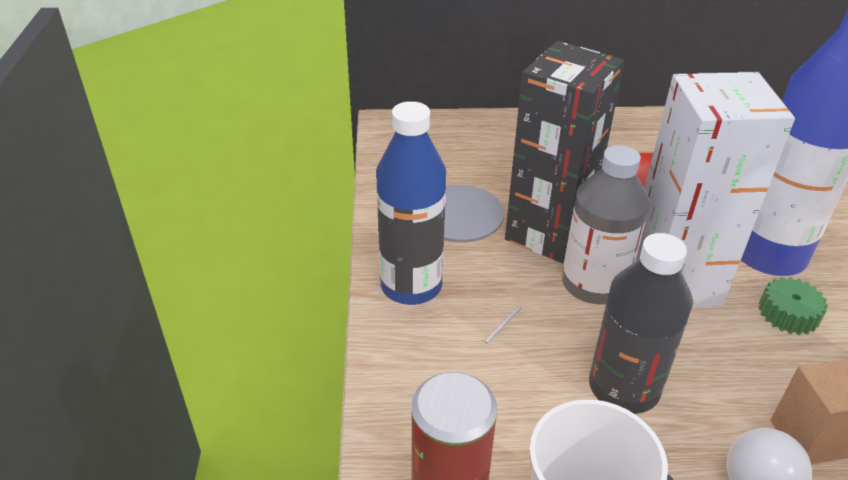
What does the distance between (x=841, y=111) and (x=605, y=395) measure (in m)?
0.304

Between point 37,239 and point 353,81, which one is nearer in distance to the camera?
point 37,239

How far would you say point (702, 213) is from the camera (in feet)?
2.096

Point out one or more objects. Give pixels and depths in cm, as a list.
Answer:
- box [558, 142]: 67.9 cm

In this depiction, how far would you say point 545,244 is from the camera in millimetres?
758

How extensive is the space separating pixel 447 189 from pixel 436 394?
1.313 ft

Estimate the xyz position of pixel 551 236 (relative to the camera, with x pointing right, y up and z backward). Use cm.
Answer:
(12.5, 0.3, -74.7)

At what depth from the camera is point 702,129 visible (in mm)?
583

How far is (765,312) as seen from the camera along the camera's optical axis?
0.705m

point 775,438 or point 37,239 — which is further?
point 37,239

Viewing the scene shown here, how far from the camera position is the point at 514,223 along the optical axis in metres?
0.765

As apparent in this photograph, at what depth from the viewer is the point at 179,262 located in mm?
1895

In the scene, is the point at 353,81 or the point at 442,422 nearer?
the point at 442,422

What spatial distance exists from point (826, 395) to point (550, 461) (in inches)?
8.36

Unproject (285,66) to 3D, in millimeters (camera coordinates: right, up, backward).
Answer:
(-480, 601, -2646)

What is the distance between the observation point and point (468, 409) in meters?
0.465

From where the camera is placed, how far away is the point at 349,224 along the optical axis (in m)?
2.011

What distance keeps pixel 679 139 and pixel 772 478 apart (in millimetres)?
266
